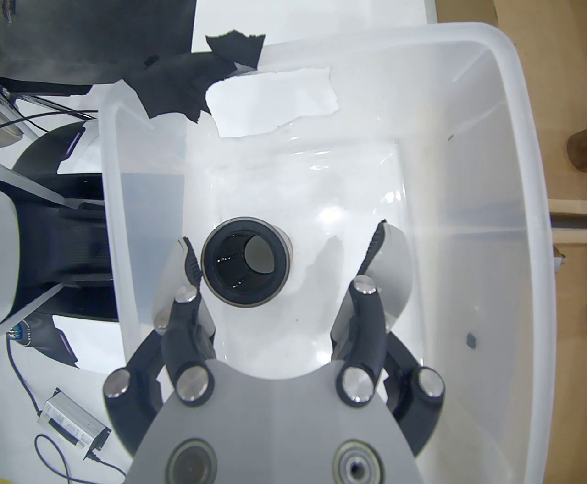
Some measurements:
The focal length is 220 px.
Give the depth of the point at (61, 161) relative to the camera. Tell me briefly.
Around 44.4 cm.

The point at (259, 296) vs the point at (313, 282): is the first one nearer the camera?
yes

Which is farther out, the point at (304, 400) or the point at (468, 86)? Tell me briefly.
That's the point at (468, 86).

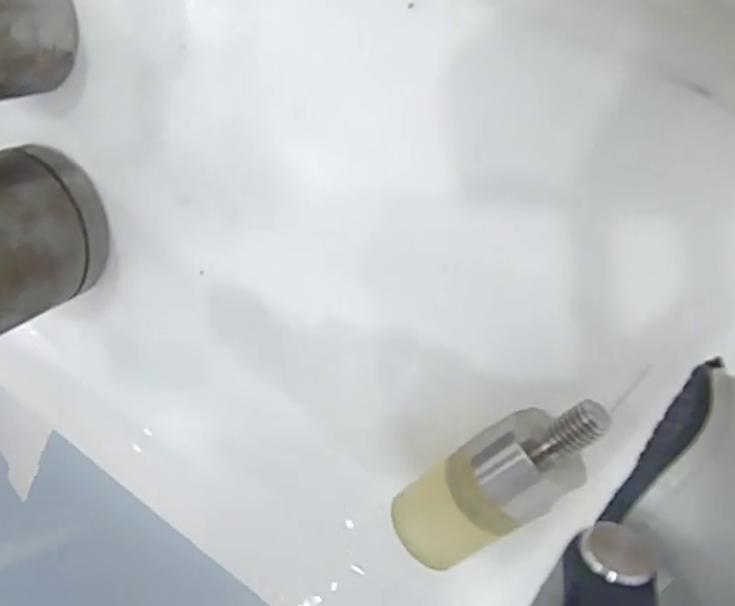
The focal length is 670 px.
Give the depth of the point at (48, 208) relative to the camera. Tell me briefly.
Around 19.0 cm.

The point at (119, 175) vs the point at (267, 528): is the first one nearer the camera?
yes

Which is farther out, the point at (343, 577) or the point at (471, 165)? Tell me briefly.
That's the point at (343, 577).

